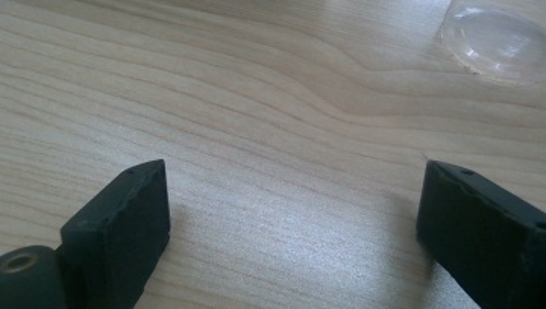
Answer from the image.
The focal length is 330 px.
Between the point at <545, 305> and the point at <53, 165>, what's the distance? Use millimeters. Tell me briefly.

Approximately 139 mm.

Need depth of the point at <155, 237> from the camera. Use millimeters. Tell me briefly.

79 mm from the camera.

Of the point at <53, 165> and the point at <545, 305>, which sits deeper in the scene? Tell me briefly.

Looks like the point at <53, 165>.

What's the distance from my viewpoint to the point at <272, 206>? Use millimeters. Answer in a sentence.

Its depth is about 107 mm.

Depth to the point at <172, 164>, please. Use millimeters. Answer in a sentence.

It's roughly 114 mm from the lens.

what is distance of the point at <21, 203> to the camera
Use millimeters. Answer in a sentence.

The point at <21, 203> sits about 106 mm away.

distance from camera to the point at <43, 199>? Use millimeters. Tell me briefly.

About 107 mm from the camera.

